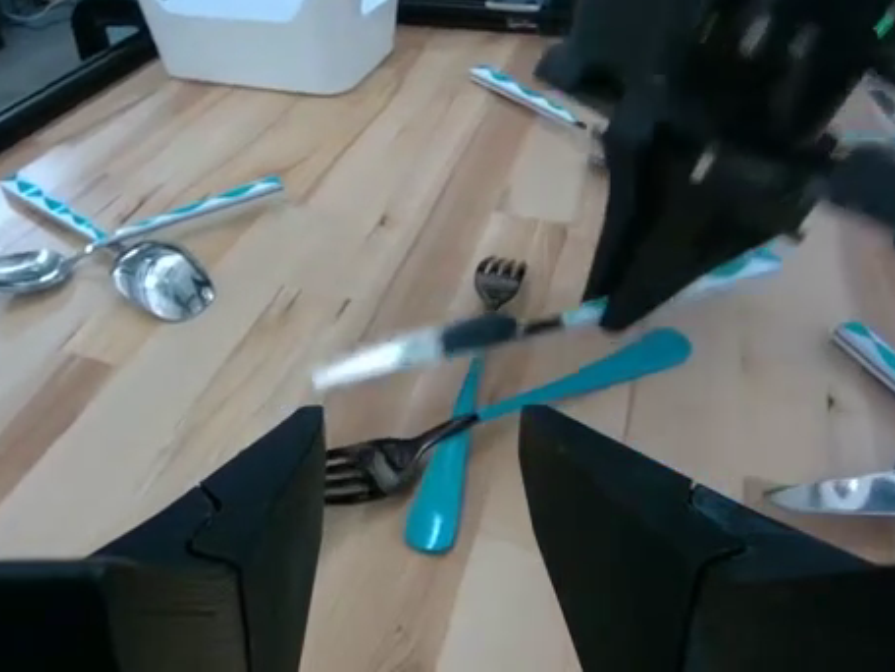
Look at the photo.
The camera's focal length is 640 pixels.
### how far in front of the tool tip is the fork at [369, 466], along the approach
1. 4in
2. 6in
1

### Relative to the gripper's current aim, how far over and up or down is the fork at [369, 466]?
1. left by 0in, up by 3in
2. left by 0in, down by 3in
2

